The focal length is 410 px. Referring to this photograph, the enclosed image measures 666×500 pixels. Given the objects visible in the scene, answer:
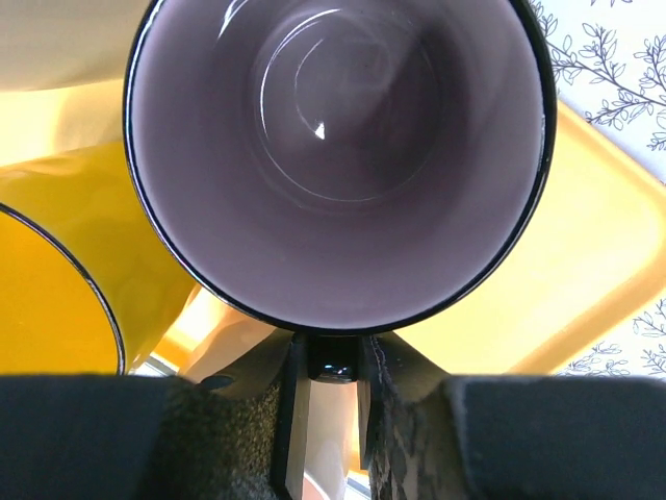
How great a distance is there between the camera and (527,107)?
0.09 meters

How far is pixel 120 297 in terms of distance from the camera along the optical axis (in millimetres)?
124

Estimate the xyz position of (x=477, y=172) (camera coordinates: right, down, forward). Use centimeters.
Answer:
(3.6, -2.1, 10.5)

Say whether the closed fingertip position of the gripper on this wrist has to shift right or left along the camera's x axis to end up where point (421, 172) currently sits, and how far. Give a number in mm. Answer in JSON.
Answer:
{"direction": "right", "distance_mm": 28}

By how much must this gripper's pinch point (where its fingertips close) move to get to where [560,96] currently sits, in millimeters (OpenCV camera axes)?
(85, -78, 2)

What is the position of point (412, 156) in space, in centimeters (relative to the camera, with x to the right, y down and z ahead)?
(2.5, -3.3, 13.7)

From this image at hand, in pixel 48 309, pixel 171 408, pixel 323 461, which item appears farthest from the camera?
pixel 48 309

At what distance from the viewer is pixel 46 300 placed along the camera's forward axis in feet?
0.58

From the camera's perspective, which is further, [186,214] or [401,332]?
[401,332]

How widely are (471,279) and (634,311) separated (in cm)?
12.5

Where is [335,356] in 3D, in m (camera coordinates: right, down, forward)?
(0.000, 0.031, 0.124)

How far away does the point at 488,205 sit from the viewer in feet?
0.32

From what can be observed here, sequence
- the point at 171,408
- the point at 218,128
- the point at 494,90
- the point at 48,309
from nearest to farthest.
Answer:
the point at 171,408 → the point at 494,90 → the point at 218,128 → the point at 48,309

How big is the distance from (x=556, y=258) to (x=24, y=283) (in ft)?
0.76

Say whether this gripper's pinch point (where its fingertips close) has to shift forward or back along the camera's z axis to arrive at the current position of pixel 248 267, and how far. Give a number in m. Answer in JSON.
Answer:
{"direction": "back", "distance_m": 0.037}

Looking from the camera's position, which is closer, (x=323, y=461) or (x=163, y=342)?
(x=323, y=461)

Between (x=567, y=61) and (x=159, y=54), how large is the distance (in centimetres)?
13.8

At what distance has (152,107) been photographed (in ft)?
0.31

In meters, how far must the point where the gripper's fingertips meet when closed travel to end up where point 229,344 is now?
0.06

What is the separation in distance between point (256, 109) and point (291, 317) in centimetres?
7.5

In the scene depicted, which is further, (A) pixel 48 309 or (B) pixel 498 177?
(A) pixel 48 309

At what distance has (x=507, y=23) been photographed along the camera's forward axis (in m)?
0.08

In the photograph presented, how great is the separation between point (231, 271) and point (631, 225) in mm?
160

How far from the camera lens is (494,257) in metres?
0.09

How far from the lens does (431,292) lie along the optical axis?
3.86 inches

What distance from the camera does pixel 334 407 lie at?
0.537ft
